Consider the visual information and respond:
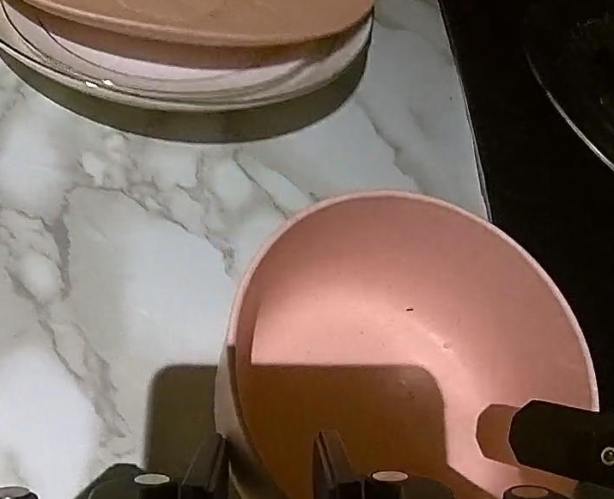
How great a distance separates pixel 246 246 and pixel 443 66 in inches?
7.01

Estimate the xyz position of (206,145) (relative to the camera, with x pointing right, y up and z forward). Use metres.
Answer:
(-0.041, 0.043, 0.261)

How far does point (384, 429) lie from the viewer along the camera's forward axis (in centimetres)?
18.7

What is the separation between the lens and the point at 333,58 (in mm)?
273

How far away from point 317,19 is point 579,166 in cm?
16.3

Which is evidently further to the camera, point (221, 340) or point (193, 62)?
point (193, 62)

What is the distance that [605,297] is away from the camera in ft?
0.929

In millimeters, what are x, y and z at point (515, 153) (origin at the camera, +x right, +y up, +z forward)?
(107, 50, 317)

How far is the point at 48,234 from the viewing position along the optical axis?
0.714 ft

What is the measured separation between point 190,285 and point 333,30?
0.123 metres

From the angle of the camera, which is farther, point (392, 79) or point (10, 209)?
point (392, 79)

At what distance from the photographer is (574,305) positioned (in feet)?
0.897

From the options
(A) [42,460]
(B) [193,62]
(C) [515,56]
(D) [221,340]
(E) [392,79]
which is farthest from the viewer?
(C) [515,56]

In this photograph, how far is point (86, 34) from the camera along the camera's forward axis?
236 millimetres

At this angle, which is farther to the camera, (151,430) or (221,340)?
(221,340)

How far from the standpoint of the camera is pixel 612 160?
33.7 centimetres

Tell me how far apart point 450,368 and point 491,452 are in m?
0.030

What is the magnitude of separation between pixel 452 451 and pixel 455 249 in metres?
0.062

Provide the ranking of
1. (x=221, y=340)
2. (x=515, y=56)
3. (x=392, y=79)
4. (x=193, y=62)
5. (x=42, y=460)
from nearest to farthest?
(x=42, y=460)
(x=221, y=340)
(x=193, y=62)
(x=392, y=79)
(x=515, y=56)

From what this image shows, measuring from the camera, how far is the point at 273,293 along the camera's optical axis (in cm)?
18.1

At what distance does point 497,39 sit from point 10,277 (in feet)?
1.025

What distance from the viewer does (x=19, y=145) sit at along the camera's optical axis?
23.4 cm

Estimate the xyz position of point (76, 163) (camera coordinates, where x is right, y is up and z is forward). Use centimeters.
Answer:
(-8.9, 3.4, 23.7)
